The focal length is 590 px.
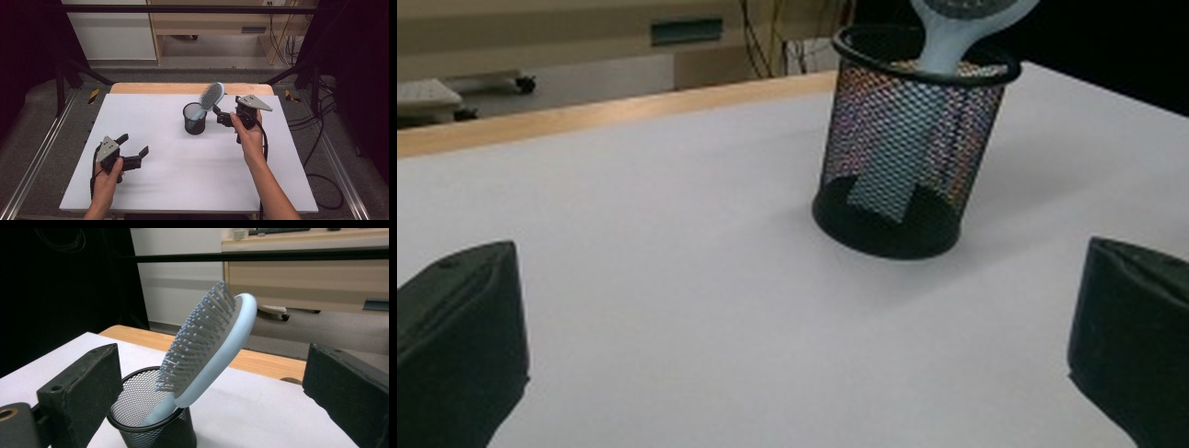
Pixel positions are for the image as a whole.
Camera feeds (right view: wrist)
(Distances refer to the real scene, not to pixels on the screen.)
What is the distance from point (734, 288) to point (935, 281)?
0.328ft

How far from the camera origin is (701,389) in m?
0.219

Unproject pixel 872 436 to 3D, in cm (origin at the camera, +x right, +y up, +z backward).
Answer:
(2.8, -7.5, -21.1)

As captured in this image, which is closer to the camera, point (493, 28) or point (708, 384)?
point (708, 384)

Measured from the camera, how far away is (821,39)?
1.810m

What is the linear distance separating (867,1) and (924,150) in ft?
4.660

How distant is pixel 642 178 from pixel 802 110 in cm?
17.3

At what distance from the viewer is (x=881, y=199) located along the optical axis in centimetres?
29.8

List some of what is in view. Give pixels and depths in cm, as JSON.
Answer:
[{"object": "cup", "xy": [910, 142], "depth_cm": 27.9}]

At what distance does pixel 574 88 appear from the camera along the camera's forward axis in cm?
206.0

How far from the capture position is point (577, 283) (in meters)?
0.261

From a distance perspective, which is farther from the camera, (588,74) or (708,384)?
(588,74)

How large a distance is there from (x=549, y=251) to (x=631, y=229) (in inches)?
1.71

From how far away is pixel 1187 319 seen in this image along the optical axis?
7.8 centimetres

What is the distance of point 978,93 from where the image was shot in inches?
10.56

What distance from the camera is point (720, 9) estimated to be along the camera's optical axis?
156.3cm

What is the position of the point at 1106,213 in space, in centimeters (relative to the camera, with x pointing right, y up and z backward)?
(19.2, 0.7, -38.3)

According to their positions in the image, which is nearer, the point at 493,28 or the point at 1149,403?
the point at 1149,403
